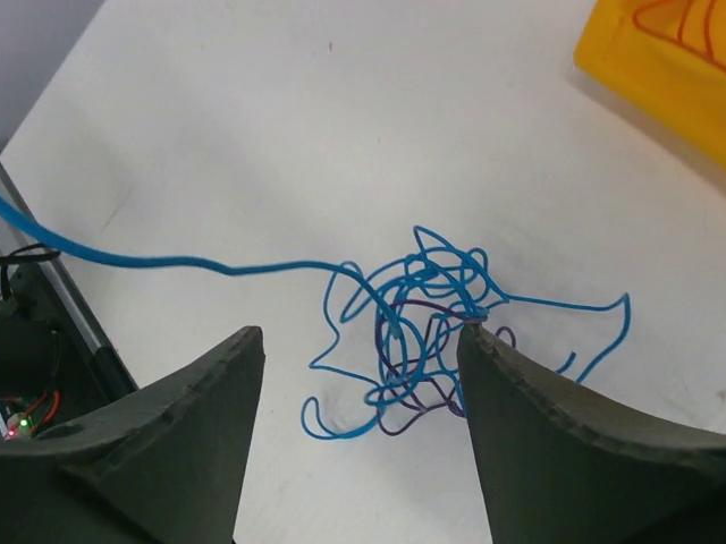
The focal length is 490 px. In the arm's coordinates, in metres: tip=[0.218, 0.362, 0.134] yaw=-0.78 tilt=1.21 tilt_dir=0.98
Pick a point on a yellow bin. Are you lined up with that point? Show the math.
Yellow bin: at (690, 56)
Spot straight below the gripper: (459, 362)
Gap right in the picture ≈ 0.114 m
Gap up in the picture ≈ 0.112 m
Picture right, in the arm's axes = (cos(yaw), sin(yaw)) = (cos(-0.78), sin(-0.78)) = (0.711, -0.703)
Picture up, in the arm's axes = (-sin(yaw), cos(yaw)) = (0.703, 0.711)
Move = gap right × picture right + gap up × picture up = 0.114 × (0.711, -0.703) + 0.112 × (0.703, 0.711) = (0.160, -0.001) m
New position = tip + move = (0.218, 0.362) + (0.160, -0.001) = (0.378, 0.361) m
Distance to move = √(0.160² + (-0.001)²) = 0.160 m
Lined up (within 0.02 m)? 0.160 ≥ 0.02, so no
